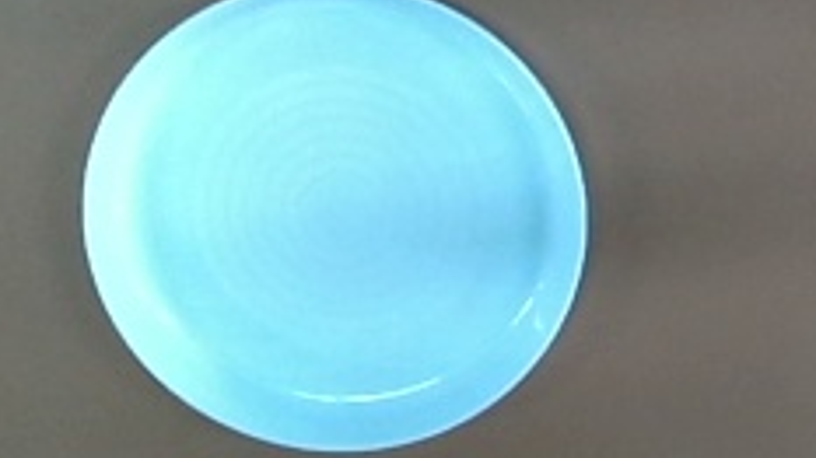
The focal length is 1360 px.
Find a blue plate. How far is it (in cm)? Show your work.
Location: (337, 218)
Edge pixels: (85, 215), (586, 215)
Span in the image = 586 - 85 = 501 px
Physical span ~ 18.4 cm
Depth = focal length * physical span / span in the image = 1360 * 18.4 / 501 = 49.9 cm
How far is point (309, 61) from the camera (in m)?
0.495
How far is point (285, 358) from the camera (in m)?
0.526
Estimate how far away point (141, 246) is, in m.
0.506
